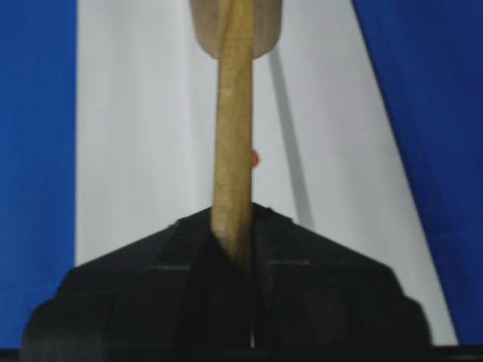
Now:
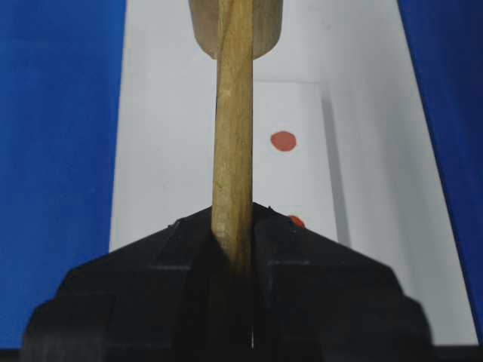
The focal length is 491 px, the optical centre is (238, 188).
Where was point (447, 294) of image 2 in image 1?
[382, 145]
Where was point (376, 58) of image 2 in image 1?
out of view
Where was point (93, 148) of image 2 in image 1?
[68, 54]
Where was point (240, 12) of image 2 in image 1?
moved
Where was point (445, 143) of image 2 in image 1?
[376, 31]
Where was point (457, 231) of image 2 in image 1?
[389, 97]
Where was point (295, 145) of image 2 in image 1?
hidden
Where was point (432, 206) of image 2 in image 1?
[366, 79]
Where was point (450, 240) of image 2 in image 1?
[383, 104]
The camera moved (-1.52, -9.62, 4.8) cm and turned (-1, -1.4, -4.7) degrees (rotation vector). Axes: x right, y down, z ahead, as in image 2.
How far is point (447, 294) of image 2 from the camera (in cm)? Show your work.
Match in image 1: (382, 145)
Lens distortion: small
With the camera's turn undone = (382, 145) rotated by (1, 1.4, 4.7) degrees = (399, 149)
Shift in y = 149 - 294 = -145 px
Pixels from centre = 149 - 188 = -39 px
Depth = (focal length * move down - pixels from centre * move ahead) / shift = (491 * (-9.62) - (-39) * 4.8) / (-145) = (-4723.42 - (-187.2)) / (-145) = -4536.22 / (-145) = 31.3 cm
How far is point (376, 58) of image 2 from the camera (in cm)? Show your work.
Match in image 1: out of view, so can't triangulate
Depth by eye: about 39.1 cm
